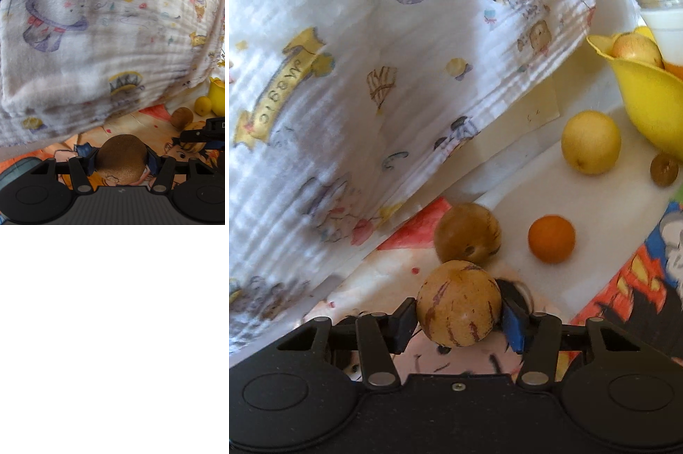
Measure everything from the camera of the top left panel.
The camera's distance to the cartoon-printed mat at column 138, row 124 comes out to 0.223 metres.
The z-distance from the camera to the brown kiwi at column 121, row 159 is 0.106 metres.
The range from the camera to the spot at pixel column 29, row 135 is 0.086 metres.
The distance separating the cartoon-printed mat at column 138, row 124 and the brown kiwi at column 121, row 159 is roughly 0.125 metres.
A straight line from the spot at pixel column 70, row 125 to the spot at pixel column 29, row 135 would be 0.036 metres long.
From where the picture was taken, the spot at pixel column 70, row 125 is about 0.103 metres away.
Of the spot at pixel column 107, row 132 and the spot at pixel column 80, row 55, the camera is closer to the spot at pixel column 80, row 55.
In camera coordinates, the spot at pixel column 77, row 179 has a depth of 0.067 metres.
